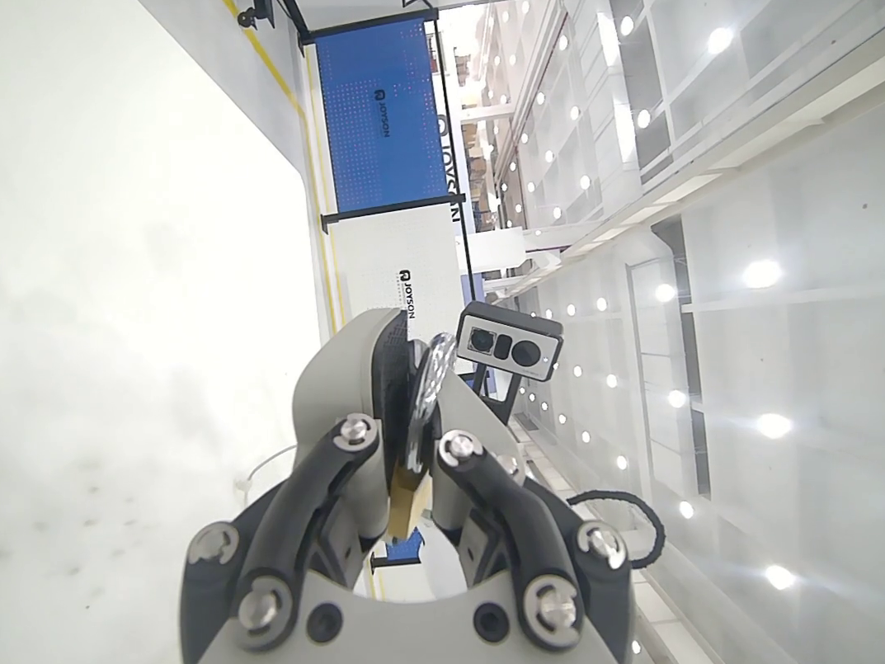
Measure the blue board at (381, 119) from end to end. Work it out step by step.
True span: about 129.5 cm
Opposite edges: (369, 27), (393, 203)
Apparent span = sqrt((393 - 369)^2 + (203 - 27)^2) = 178 px
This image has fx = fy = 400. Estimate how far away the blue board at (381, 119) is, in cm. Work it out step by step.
Distance from the camera = focal length * true span / apparent span = 400 * 129.5 / 178 = 291.0 cm
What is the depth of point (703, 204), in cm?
573.1
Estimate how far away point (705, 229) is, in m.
5.743
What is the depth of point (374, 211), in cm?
299.1
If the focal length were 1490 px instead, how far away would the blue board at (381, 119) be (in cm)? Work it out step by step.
Distance from the camera = focal length * true span / apparent span = 1490 * 129.5 / 178 = 1084.0 cm
